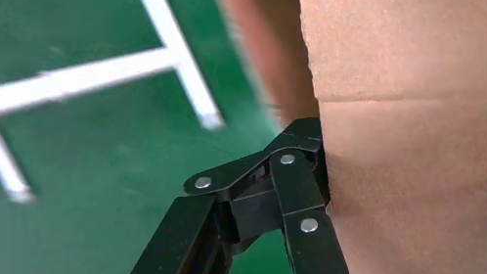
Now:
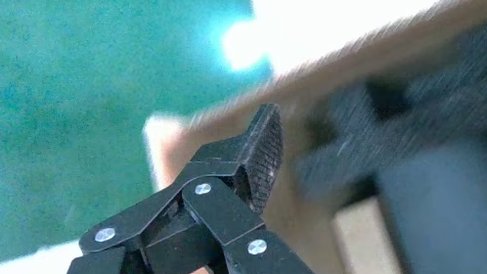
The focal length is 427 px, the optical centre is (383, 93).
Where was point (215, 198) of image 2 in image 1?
on the gripper
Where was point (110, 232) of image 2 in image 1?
on the gripper
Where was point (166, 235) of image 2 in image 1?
on the gripper
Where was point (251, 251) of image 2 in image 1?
on the gripper
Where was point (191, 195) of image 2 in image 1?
on the gripper
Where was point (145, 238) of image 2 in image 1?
on the gripper
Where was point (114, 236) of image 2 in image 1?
on the gripper
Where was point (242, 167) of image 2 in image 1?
on the gripper
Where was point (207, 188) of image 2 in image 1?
on the gripper
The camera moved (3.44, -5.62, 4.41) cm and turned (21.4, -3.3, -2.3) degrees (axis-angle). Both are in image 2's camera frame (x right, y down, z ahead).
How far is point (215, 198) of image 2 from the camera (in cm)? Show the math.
In image 1: it moves with the camera, so can't triangulate
Depth ≈ 10.3 cm
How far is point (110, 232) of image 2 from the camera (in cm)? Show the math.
In image 1: it moves with the camera, so can't triangulate
Depth ≈ 9.2 cm
